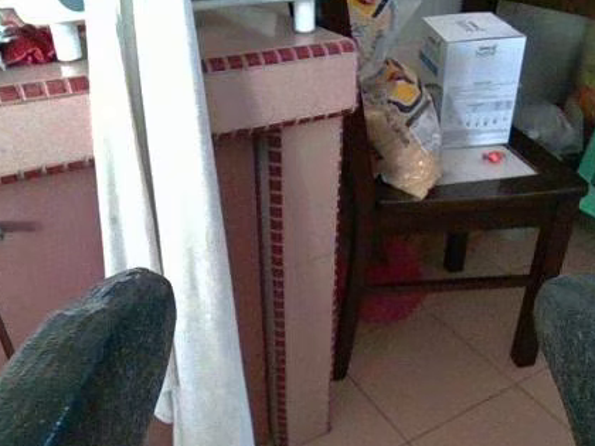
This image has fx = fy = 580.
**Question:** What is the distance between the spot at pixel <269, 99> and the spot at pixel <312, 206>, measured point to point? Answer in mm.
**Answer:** 172 millimetres

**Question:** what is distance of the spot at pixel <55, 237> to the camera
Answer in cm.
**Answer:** 61.1 centimetres

